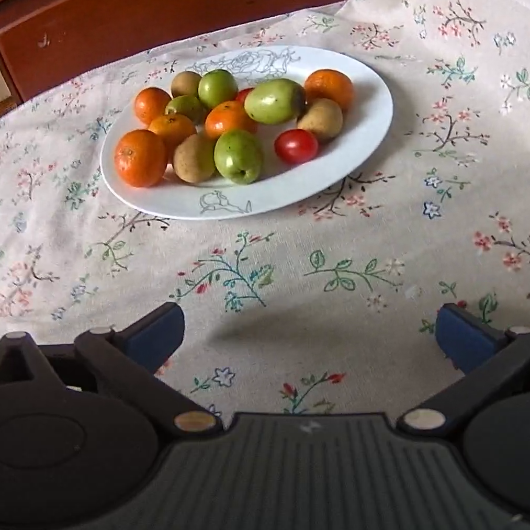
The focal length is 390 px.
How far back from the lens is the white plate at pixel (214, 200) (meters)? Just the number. 0.204
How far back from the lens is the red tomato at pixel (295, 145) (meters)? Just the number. 0.217
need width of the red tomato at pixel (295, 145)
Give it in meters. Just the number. 0.025
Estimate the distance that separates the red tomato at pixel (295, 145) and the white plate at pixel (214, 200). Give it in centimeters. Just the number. 5.5
